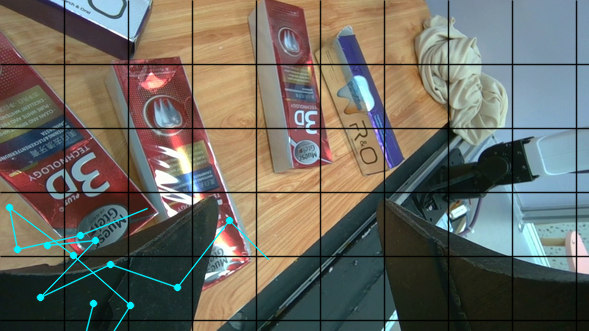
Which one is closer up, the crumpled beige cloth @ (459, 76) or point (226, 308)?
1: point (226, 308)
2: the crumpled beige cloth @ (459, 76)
1: point (226, 308)
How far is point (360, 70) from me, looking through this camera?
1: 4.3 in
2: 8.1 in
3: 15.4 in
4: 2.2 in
3: 15.4 in
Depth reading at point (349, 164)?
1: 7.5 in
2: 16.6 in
2: 16.6 in
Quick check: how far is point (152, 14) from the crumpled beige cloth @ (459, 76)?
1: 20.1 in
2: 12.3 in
1: 20.1 in
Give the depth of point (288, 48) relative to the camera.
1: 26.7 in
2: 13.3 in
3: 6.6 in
2: 13.3 in
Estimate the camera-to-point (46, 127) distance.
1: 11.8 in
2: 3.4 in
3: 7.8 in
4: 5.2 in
3: 7.8 in
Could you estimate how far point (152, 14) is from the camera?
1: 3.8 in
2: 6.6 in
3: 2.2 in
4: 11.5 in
4: 11.5 in
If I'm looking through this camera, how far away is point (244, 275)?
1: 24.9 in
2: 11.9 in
2: 11.9 in
